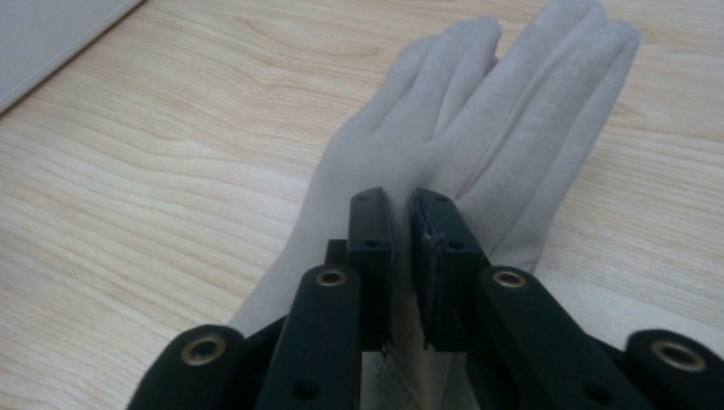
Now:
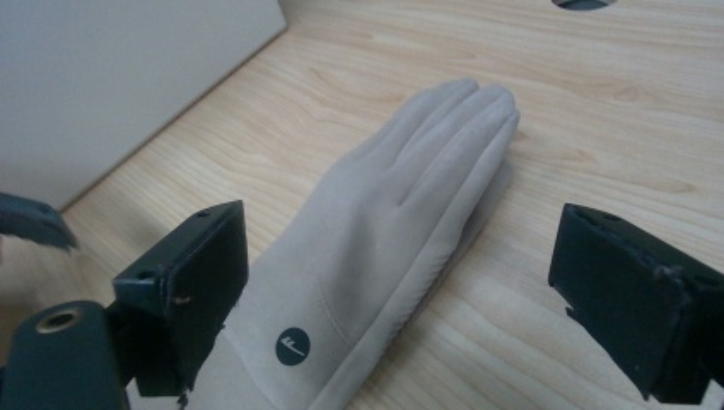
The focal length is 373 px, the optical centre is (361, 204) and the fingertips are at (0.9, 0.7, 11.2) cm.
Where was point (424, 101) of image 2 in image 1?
[446, 43]
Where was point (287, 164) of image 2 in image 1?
[236, 151]
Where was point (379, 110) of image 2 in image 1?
[353, 68]
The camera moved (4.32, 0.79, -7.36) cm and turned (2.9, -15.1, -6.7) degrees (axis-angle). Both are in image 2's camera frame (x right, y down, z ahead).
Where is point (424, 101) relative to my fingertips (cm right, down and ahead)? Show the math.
In image 1: (446, 43)
Lens distortion: small
With the camera's turn undone = (446, 43) rotated by (-2.9, 15.1, 6.7) degrees = (575, 67)
Shift in x = 575 - 424 = 151 px
Pixels from centre = 575 - 361 = 214 px
Depth = (focal length * move right - pixels from centre * move ahead) / shift = (373 * 4.32 - 214 * (-7.36)) / 151 = (1611.36 - (-1575.04)) / 151 = 3186.4 / 151 = 21.1 cm
Right of the camera = (x - centre x) * depth / focal length = (424 - 361) * 21.1 / 373 = 3.6 cm
Down from the camera = (y - centre y) * depth / focal length = (101 - 204) * 21.1 / 373 = -5.8 cm
From the fingertips = (right, down, depth) - fingertips = (3.6, -5.8, 21.1) - (0.9, 0.7, 11.2) = (2.7, -6.5, 9.9) cm
Between the fingers? no
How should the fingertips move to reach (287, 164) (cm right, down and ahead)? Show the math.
In image 1: (236, 151)
Lens distortion: small
With the camera's turn undone = (236, 151) rotated by (-2.9, 15.1, 6.7) degrees = (344, 164)
Shift in x = 344 - 287 = 57 px
Pixels from centre = 344 - 361 = -17 px
Depth = (focal length * move right - pixels from centre * move ahead) / shift = (373 * 4.32 - (-17) * (-7.36)) / 57 = (1611.36 - 125.12) / 57 = 1486.24 / 57 = 26.1 cm
Right of the camera = (x - centre x) * depth / focal length = (287 - 361) * 26.1 / 373 = -5.2 cm
Down from the camera = (y - centre y) * depth / focal length = (164 - 204) * 26.1 / 373 = -2.8 cm
From the fingertips = (right, down, depth) - fingertips = (-5.2, -2.8, 26.1) - (0.9, 0.7, 11.2) = (-6.1, -3.5, 14.9) cm
Between the fingers? no
